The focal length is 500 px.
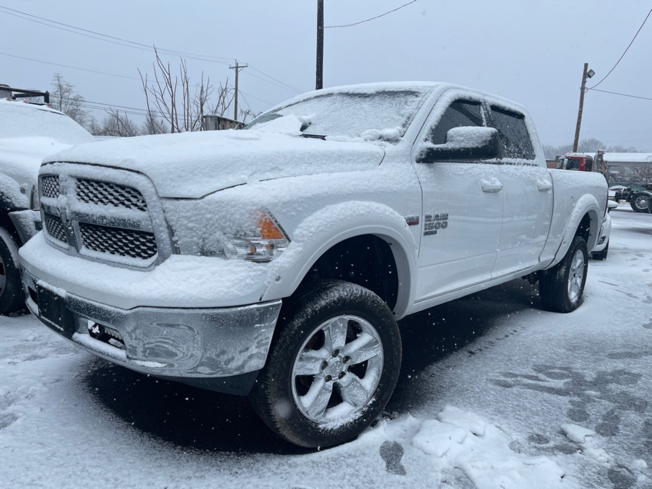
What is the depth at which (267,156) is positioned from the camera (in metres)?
2.13

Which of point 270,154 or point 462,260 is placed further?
point 462,260

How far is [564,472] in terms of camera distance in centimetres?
212

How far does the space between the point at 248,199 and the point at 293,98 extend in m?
2.24

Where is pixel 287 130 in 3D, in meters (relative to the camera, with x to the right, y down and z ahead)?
(-0.24, -0.70, 3.11)

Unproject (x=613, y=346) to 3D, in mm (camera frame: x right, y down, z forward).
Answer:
(2174, 773, 3799)

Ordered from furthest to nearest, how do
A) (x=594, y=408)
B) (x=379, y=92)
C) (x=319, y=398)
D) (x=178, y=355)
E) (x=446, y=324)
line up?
(x=446, y=324) → (x=379, y=92) → (x=594, y=408) → (x=319, y=398) → (x=178, y=355)

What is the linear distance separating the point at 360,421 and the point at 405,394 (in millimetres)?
627

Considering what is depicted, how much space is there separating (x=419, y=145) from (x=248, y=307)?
56.6 inches

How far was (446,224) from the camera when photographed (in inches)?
112

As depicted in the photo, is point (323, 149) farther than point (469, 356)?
No

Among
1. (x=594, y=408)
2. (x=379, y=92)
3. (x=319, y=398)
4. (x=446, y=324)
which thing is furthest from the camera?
(x=446, y=324)

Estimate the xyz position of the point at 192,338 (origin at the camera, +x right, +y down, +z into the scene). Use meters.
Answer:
(-0.48, 0.34, 1.81)

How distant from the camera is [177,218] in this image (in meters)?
1.86

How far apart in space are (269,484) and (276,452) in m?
0.23

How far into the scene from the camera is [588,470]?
216cm

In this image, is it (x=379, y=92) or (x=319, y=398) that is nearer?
(x=319, y=398)

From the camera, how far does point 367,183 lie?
237 cm

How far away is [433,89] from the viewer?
3113mm

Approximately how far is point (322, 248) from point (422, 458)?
1.02 m

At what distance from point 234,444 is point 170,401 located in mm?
570

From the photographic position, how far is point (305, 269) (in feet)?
6.62

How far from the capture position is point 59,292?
211cm
